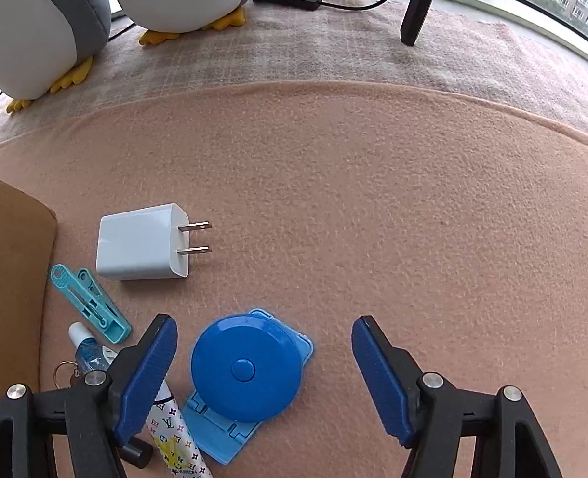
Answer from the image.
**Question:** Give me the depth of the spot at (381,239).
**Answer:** 15.2 cm

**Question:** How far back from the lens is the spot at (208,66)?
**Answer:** 20.0 cm

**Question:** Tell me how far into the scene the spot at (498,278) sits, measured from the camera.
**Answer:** 14.2 cm

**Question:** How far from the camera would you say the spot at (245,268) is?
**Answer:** 15.0 cm

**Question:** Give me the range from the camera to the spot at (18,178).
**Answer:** 18.0 cm

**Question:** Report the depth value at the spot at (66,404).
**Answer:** 5.1 cm

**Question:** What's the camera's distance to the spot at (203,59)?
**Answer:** 20.3 cm

